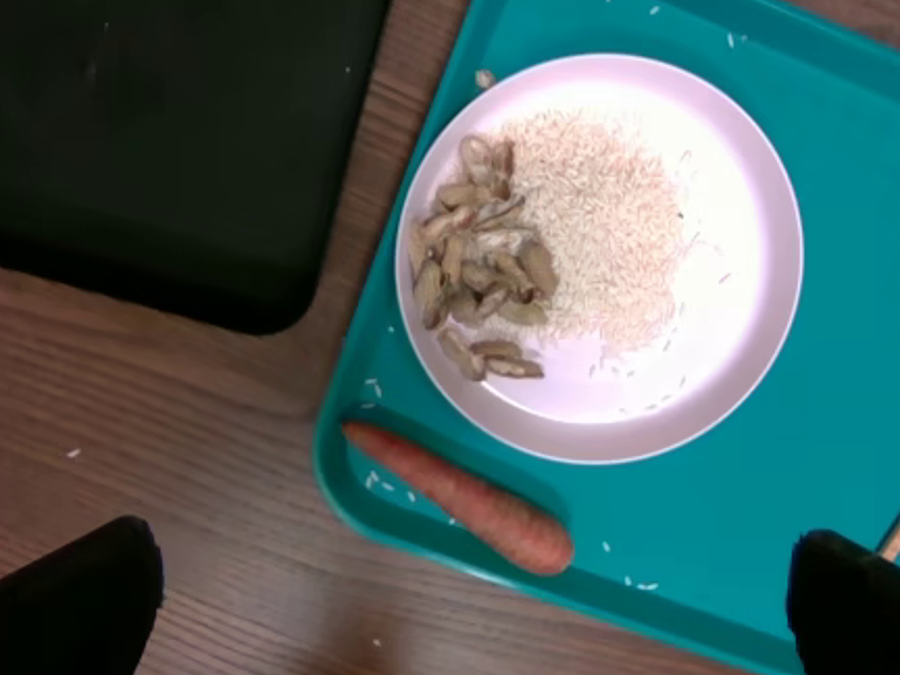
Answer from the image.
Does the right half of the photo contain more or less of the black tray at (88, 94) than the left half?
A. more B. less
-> B. less
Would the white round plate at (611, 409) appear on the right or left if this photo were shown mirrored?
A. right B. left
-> B. left
